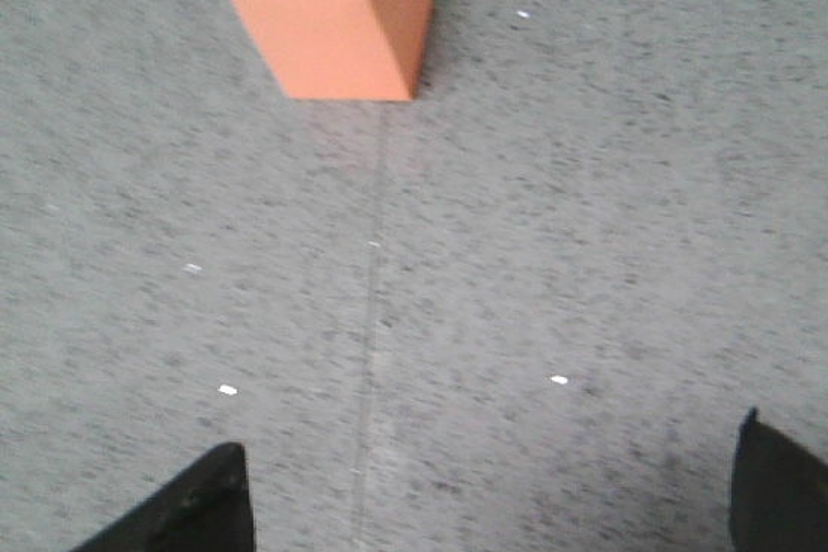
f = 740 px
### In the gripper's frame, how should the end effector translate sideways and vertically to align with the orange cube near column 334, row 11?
The gripper should go 58 millimetres left and 70 millimetres up.

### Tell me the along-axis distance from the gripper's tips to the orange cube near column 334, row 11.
211 millimetres.

